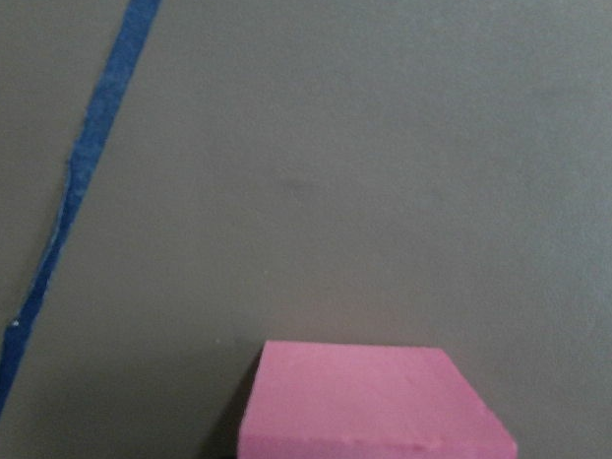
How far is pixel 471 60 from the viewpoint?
15.5 cm

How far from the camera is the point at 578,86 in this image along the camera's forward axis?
0.156 m

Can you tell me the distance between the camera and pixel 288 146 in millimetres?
157

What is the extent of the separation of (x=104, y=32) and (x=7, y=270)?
0.089m

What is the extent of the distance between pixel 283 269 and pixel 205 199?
3.7 centimetres

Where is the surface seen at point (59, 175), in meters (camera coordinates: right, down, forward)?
(-0.085, -0.019, 0.157)

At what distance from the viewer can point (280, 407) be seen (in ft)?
0.354

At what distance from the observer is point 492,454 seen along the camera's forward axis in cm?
9.8

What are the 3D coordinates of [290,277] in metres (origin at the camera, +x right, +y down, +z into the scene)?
(-0.005, 0.017, 0.160)

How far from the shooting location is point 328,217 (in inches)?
6.25

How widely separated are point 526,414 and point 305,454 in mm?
109

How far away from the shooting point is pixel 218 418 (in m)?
0.164

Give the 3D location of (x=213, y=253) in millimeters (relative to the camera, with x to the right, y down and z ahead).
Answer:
(-33, 8, 159)

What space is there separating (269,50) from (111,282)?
9.7cm

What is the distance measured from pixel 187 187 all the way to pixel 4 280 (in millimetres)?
73

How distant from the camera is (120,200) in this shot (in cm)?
15.8

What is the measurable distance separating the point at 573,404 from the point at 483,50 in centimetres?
13.0

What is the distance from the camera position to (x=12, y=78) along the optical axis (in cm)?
15.5
